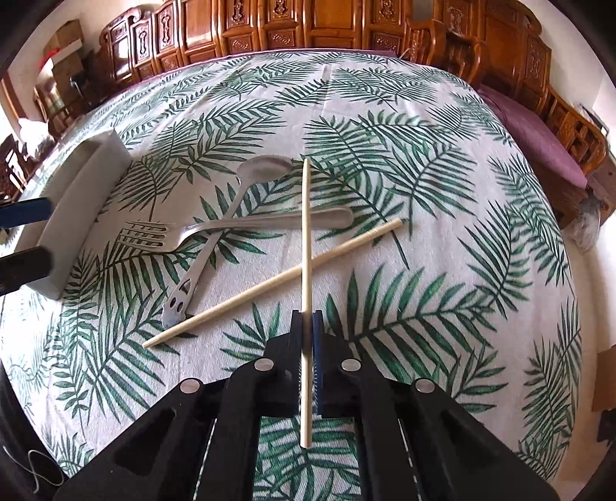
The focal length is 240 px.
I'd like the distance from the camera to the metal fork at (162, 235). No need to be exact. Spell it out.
Sixteen centimetres.
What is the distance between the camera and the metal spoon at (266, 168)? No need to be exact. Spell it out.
Nineteen centimetres.
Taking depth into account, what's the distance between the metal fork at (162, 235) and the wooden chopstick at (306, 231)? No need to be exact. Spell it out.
Twelve centimetres.
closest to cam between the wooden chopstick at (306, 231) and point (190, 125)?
The wooden chopstick at (306, 231).
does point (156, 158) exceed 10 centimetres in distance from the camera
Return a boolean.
True
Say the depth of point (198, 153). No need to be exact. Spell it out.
Twenty-one centimetres.
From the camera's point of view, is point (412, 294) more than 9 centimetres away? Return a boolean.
True
